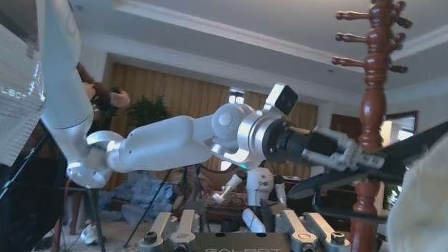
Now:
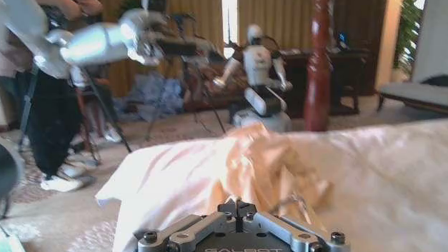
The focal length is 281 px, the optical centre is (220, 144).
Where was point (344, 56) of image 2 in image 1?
[343, 191]
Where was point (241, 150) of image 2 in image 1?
out of view
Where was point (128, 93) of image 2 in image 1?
[115, 188]
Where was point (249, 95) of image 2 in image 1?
[248, 217]
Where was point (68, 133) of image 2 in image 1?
[40, 230]
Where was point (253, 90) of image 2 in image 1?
[252, 211]
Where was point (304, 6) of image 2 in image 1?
hidden
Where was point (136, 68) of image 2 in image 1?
hidden
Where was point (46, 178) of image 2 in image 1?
out of view
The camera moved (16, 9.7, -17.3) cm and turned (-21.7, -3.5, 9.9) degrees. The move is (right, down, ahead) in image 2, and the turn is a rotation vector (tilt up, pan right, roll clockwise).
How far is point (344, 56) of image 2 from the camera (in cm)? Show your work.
In image 1: (343, 191)
Lens distortion: small
Without the rotation = (343, 191) rotated by (21.7, 3.5, -9.9) degrees = (364, 59)
Shift in x = 364 − 344 = 20 px
Pixels from centre = 364 − 220 = 144 px
Depth = (focal length × move right − pixels from centre × move ahead) ÷ shift = (281 × 16 − 144 × (-17.3)) ÷ 20 = (4496 − (-2491.2)) ÷ 20 = 6987.2 ÷ 20 = 349.4 cm
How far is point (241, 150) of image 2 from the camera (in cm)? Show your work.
In image 1: out of view, so can't triangulate
Estimated depth ≈ 67.2 cm
